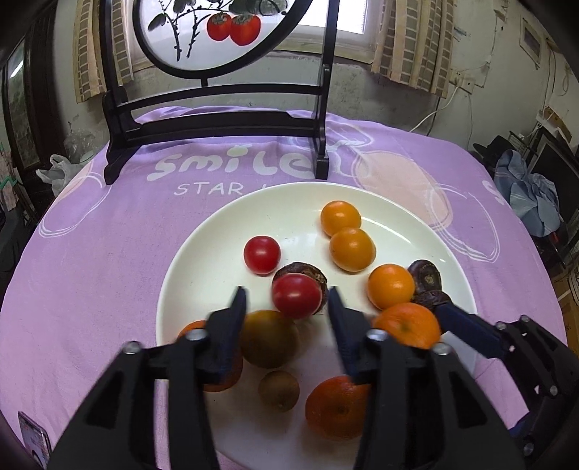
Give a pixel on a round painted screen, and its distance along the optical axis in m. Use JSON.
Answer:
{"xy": [217, 119], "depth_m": 0.295}

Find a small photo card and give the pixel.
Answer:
(32,437)

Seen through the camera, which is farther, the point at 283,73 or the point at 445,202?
the point at 283,73

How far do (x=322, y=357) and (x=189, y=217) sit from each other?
0.19 meters

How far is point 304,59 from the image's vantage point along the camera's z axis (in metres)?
0.66

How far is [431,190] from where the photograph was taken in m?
0.27

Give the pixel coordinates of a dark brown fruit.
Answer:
[315,278]

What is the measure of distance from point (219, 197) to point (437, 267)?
242 millimetres

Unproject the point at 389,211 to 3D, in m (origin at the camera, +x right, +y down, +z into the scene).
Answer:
(0.106, -0.028, 0.212)

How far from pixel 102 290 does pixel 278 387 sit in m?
0.19

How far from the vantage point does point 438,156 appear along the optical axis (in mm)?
349

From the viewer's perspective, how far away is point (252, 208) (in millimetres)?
206

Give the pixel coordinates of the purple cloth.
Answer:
[91, 253]

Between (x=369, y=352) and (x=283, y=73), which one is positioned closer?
(x=369, y=352)

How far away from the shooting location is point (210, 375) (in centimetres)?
6.2

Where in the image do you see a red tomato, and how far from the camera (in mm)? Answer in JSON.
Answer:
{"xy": [297, 295], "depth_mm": 120}

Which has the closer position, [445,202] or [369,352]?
[369,352]

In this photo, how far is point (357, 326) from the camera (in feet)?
0.29

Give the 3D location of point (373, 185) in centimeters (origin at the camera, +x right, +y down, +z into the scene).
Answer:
(11.9, -7.1, 27.8)

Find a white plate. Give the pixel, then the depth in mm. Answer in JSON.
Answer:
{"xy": [202, 260], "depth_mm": 171}

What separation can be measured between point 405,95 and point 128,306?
1.12 metres

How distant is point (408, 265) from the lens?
19.3 cm

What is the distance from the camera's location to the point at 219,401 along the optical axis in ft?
0.36
